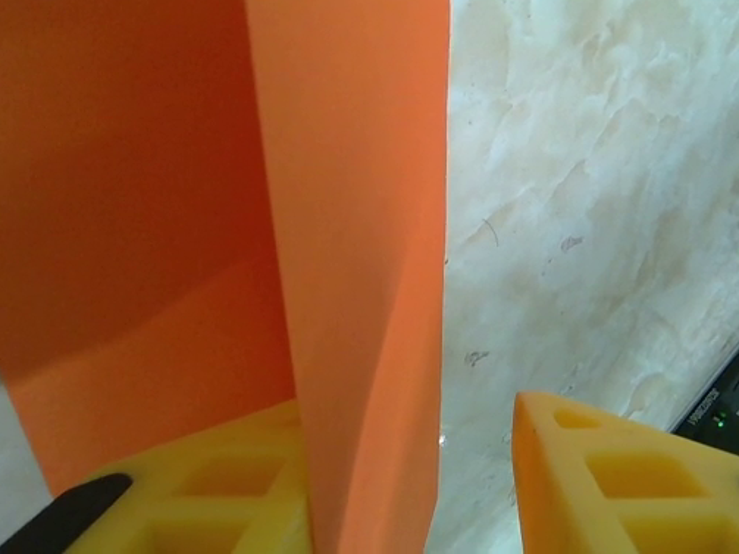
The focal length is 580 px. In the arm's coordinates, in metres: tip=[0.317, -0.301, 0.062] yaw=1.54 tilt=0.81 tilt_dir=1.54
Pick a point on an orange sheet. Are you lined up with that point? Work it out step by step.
Orange sheet: at (127, 297)
Spot straight below the gripper: (281, 302)
Offset right in the image ≈ -0.030 m
Offset up in the image ≈ 0.019 m
Image right, in the arm's axes = (cos(yaw), sin(yaw)) = (cos(1.54), sin(1.54)) = (0.031, 1.000)
Image up, in the arm's axes = (-sin(yaw), cos(yaw)) = (-1.000, 0.031)
Move = offset right × image right + offset up × image up = -0.030 × (0.031, 1.000) + 0.019 × (-1.000, 0.031) = (-0.020, -0.029) m
Target = tip + move = (0.317, -0.301) + (-0.020, -0.029) = (0.297, -0.330) m
Distance to move = √((-0.020)² + (-0.029)²) = 0.035 m
Lined up (within 0.02 m)? 0.035 ≥ 0.02, so no
